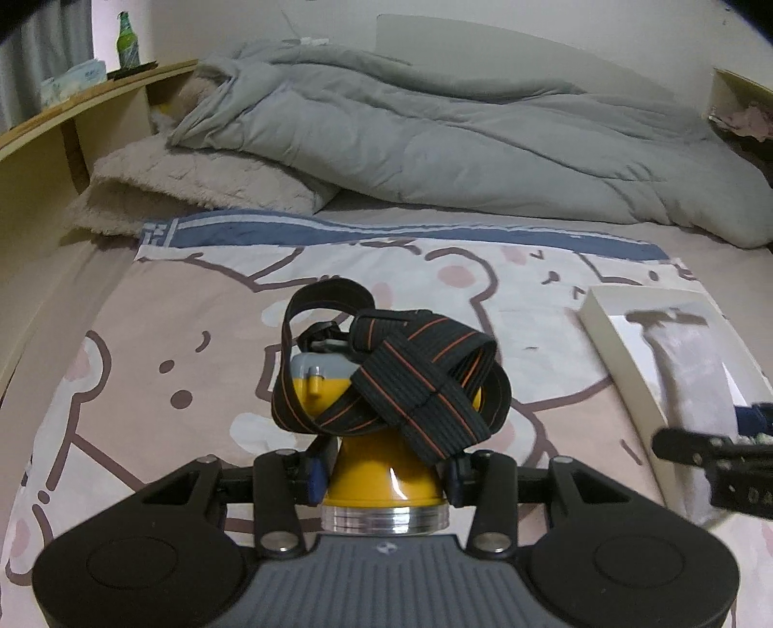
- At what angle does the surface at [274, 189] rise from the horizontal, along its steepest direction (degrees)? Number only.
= 43
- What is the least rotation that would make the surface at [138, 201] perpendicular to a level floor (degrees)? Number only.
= 31
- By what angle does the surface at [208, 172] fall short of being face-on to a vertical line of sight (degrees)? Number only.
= 41
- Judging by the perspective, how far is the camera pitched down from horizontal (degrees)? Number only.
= 44
